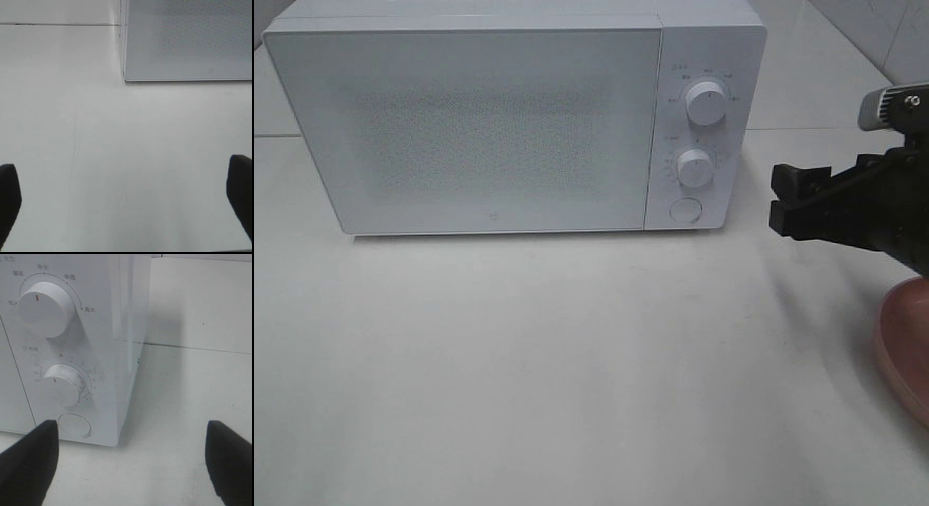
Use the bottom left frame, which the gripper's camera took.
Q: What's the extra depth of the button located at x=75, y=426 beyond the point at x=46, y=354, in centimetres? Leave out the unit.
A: 5.5
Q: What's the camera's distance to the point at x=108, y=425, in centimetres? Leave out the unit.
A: 27.9
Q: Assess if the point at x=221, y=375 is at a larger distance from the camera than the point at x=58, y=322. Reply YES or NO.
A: YES
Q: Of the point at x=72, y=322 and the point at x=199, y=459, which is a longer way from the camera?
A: point at x=199, y=459
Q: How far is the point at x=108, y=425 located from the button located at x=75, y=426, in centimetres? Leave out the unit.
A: 3.7
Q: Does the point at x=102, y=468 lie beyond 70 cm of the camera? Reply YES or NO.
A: NO
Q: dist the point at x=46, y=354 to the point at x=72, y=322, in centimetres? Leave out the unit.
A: 4.5
